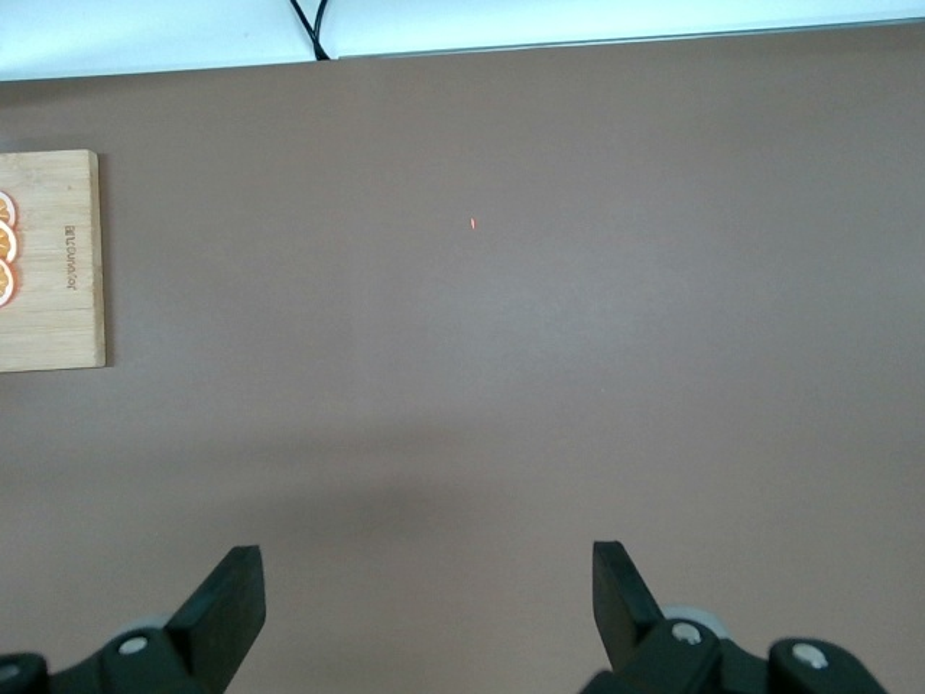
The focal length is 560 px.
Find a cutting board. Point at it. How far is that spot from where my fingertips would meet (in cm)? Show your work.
Where the fingertips would meet: pixel (429, 553), depth ≈ 16.4 cm
Cutting board: pixel (49, 201), depth ≈ 60.8 cm
Forward = object depth − fingertip depth = 60.8 − 16.4 = 44.4 cm
Right of the fingertips ≈ -44.6 cm
Down from the fingertips ≈ -22.2 cm
Straight-line distance = √(forward² + right² + down²) = √(44.4² + (-44.6)² + (-22.2)²) = 66.7 cm
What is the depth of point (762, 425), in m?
0.597
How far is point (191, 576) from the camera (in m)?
0.606
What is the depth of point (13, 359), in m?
0.605
